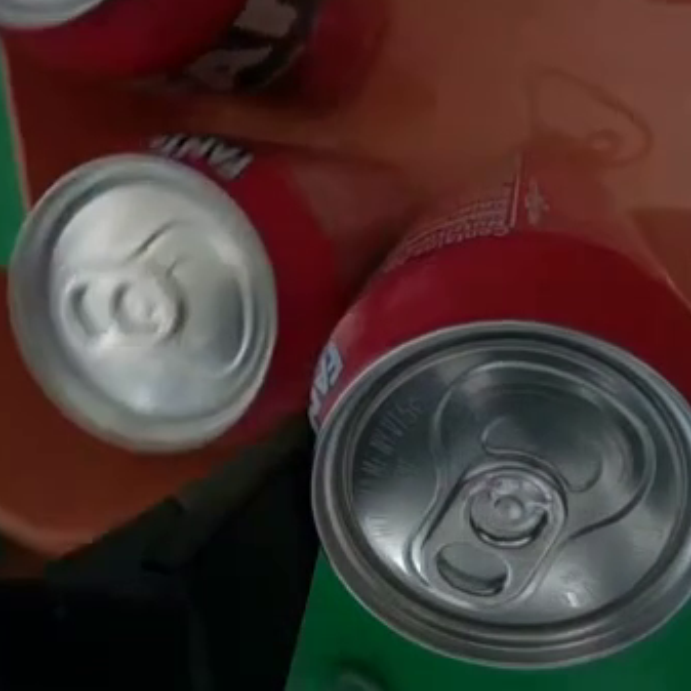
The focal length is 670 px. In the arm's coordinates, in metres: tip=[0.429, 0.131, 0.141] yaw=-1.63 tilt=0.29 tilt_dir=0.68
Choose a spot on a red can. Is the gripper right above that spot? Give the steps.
Red can: pixel (519, 478)
Spot straight below the gripper: (502, 444)
Gap right in the picture ≈ 0.005 m
Gap up in the picture ≈ 0.004 m
Picture right, in the arm's axes = (cos(yaw), sin(yaw)) = (cos(-1.63), sin(-1.63)) = (-0.059, -0.998)
Picture up, in the arm's axes = (-sin(yaw), cos(yaw)) = (0.998, -0.059)
Move = gap right × picture right + gap up × picture up = 0.005 × (-0.059, -0.998) + 0.004 × (0.998, -0.059) = (0.004, -0.005) m
Target = tip + move = (0.429, 0.131) + (0.004, -0.005) = (0.433, 0.126) m
Distance to move = √(0.004² + (-0.005)²) = 0.006 m
Lined up (within 0.02 m)? 0.006 < 0.02, so yes
